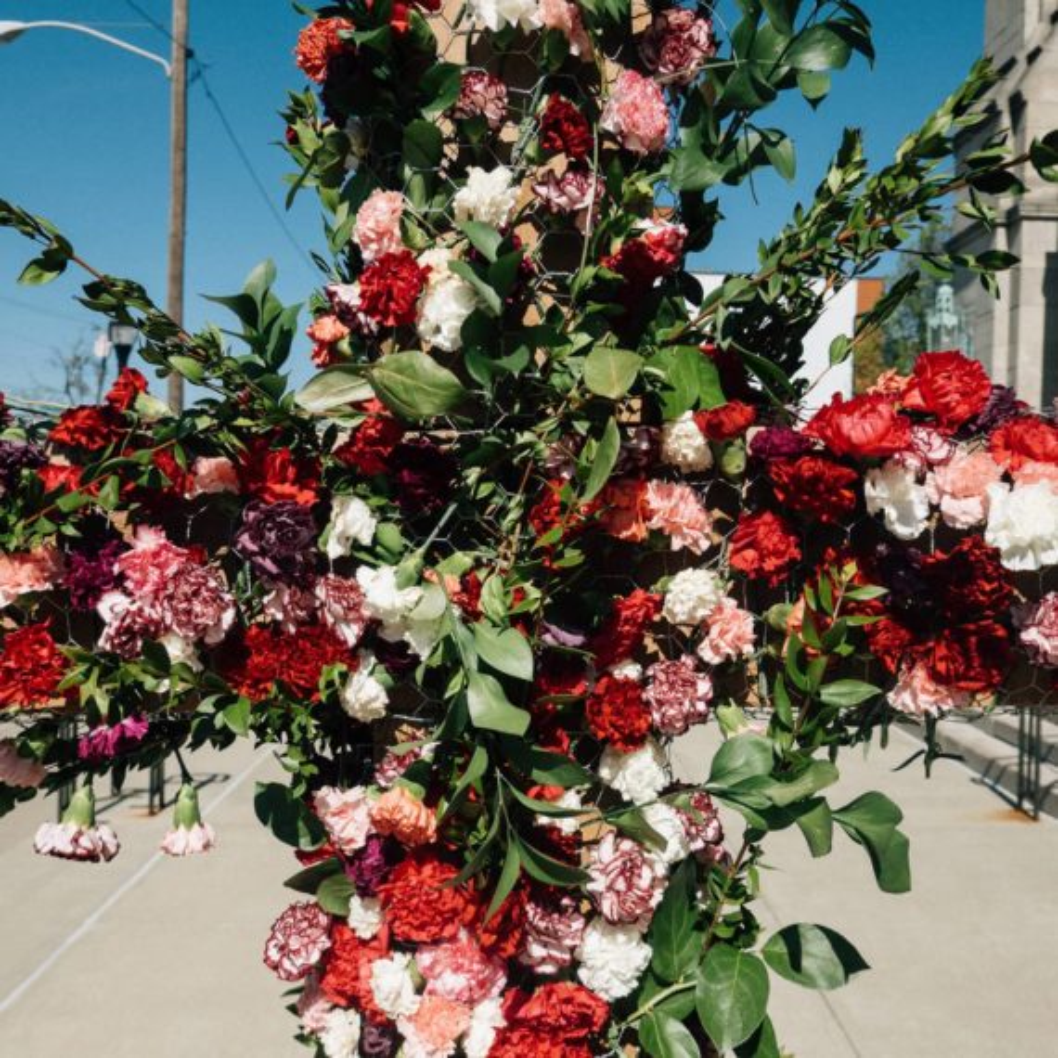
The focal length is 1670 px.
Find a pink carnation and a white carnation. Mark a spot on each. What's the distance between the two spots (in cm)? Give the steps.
Pink carnation: pixel (461, 971), depth ≈ 122.8 cm
White carnation: pixel (611, 958), depth ≈ 124.9 cm
Offset across the image ≈ 11.1 cm
Depth offset = 124.9 - 122.8 = 2.1 cm
Straight-line distance = √(offset across the image² + depth offset²) = √(11.1² + 2.1²) = 11.3 cm
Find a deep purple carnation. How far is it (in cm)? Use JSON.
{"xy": [277, 541], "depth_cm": 121.5}
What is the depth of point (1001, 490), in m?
1.222
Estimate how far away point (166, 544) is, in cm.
125.9
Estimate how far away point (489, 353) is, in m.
1.200
